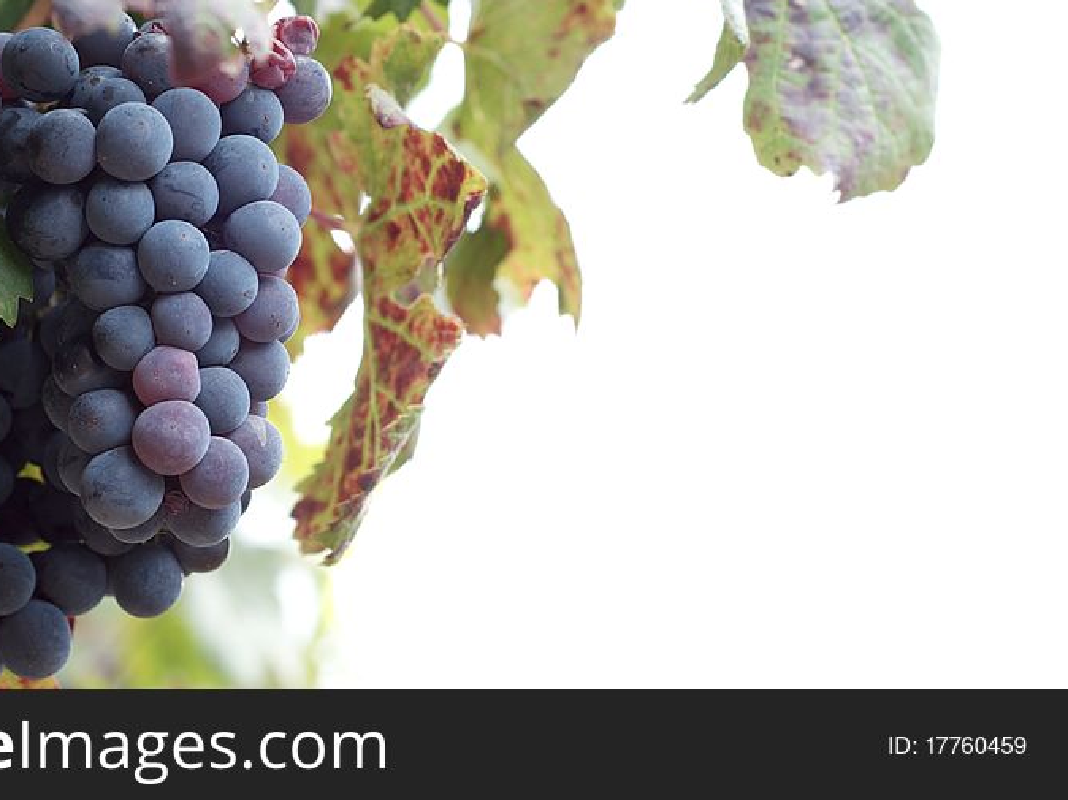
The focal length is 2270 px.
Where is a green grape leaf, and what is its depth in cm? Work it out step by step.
Pixel: (393, 309)
Opposite edges: (336, 556), (389, 53)
Span in the image = √((389 - 336)² + (556 - 53)²) = 506 px
True span ≈ 10.0 cm
Depth = focal length · true span / span in the image = 2270 · 10.0 / 506 = 44.9 cm
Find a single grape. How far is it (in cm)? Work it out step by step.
Pixel: (119, 490)
Opposite edges: (86, 471), (157, 509)
Span in the image = √((157 - 86)² + (509 - 471)²) = 81 px
True span ≈ 1.4 cm
Depth = focal length · true span / span in the image = 2270 · 1.4 / 81 = 39.2 cm
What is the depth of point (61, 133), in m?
0.384
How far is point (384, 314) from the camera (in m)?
0.453
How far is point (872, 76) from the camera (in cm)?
46.8
